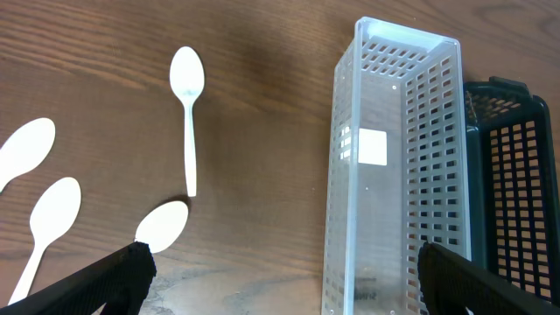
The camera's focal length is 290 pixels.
**Checking alignment with the white plastic spoon at (26, 148): does the arm go left or right?**
Left

**Tell me how much farther the gripper must advance to line up with the white plastic spoon at (26, 148). Give it in mm.**
About 186 millimeters

